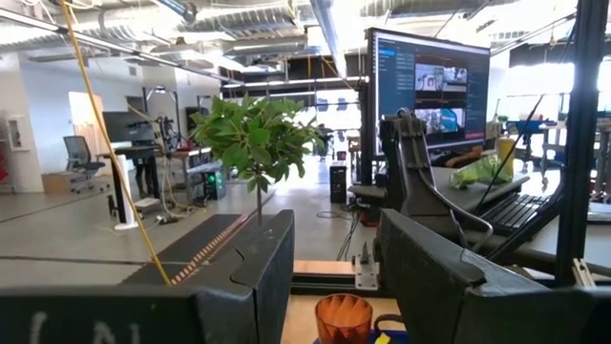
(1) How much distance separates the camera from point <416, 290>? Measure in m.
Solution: 0.078 m.
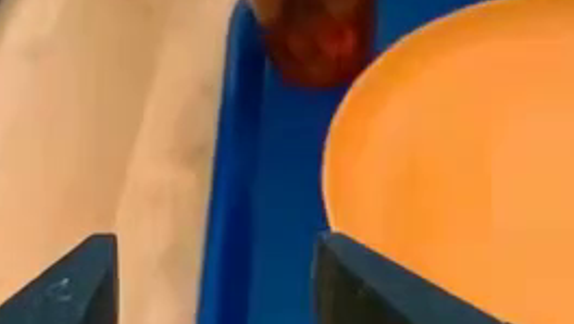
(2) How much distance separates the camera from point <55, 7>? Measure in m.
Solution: 0.545 m.
